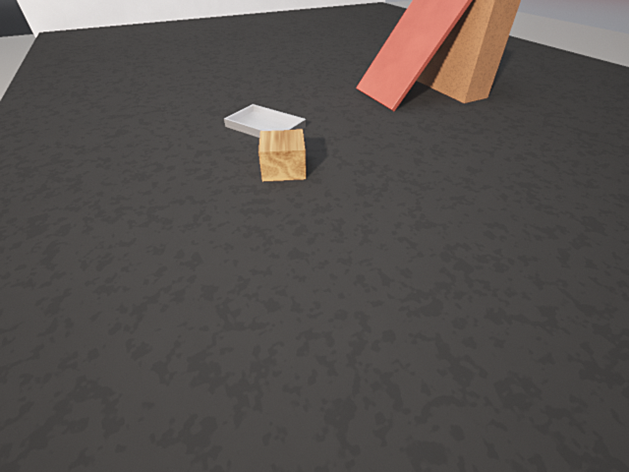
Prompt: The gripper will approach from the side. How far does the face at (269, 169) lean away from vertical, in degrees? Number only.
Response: 0

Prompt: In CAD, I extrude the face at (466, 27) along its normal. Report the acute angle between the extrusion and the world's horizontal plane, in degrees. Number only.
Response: 0

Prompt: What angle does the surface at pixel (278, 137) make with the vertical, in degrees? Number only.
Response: 90

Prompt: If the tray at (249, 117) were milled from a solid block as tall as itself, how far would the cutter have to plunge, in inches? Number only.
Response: 0.3

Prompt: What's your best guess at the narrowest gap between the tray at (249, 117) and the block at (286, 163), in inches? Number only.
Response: 1.2

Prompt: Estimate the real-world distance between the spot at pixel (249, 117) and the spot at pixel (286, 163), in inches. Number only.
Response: 6.0

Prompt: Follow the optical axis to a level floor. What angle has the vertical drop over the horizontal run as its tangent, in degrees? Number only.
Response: 43

